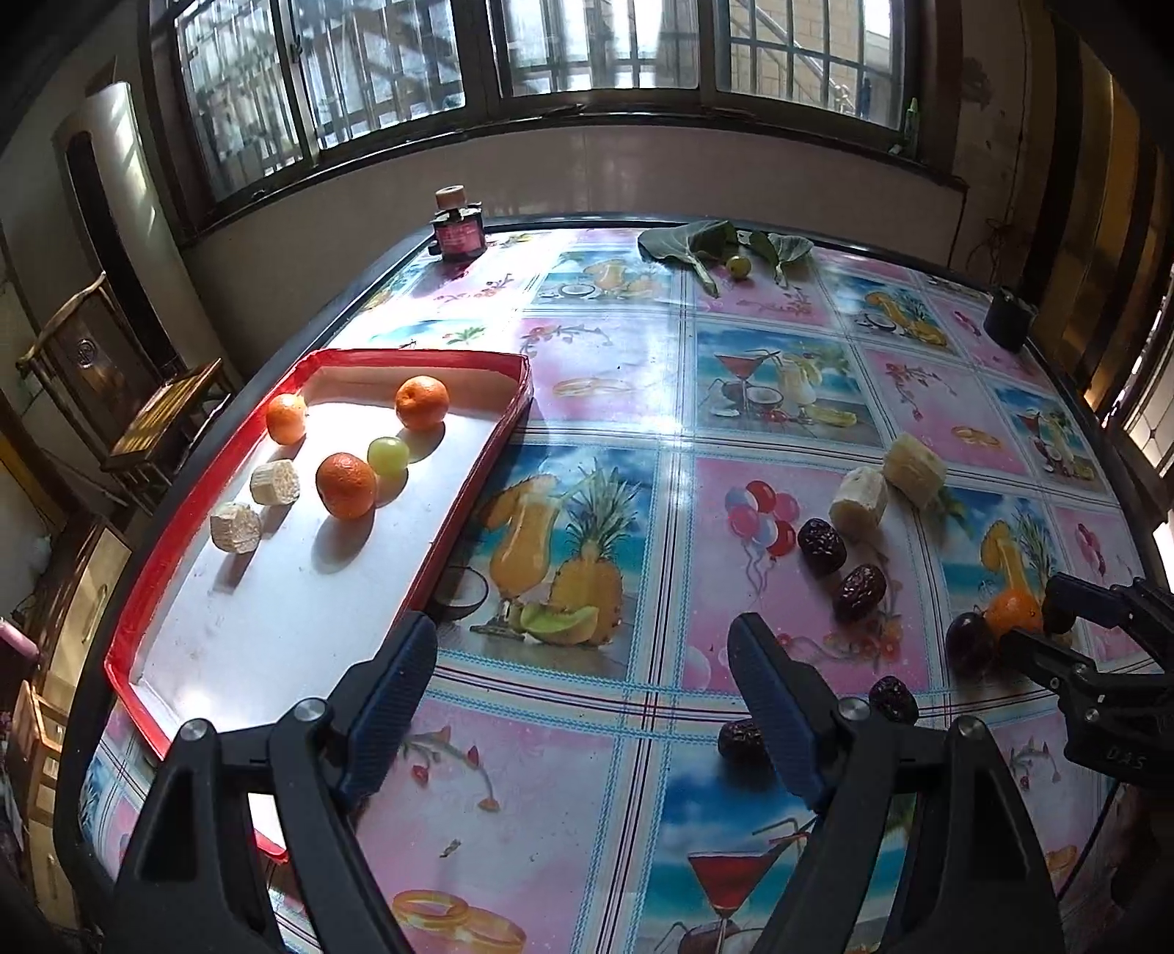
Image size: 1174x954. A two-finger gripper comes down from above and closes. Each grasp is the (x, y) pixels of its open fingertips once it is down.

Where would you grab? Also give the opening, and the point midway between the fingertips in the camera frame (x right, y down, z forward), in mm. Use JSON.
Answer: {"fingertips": [[241, 583], [247, 502]], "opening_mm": 66, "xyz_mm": [-210, 27, 223]}

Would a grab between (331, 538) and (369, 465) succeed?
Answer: Yes

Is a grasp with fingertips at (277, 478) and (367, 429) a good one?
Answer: No

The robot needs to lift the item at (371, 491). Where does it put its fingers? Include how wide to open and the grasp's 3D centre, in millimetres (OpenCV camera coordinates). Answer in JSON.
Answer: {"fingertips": [[318, 529], [394, 471]], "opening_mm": 56, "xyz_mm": [-127, 2, 233]}

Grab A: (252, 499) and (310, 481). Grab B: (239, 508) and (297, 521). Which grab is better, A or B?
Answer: A

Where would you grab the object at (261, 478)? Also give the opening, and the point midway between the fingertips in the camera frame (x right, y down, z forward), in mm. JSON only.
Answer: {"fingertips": [[249, 495], [313, 484]], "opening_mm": 59, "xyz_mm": [-197, -4, 247]}

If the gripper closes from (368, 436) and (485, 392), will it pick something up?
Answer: Yes

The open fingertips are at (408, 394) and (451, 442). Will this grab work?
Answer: Yes

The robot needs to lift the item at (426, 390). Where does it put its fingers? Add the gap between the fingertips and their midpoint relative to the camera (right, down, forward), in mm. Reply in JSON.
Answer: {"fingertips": [[387, 435], [467, 400]], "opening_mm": 56, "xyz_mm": [-98, -50, 272]}

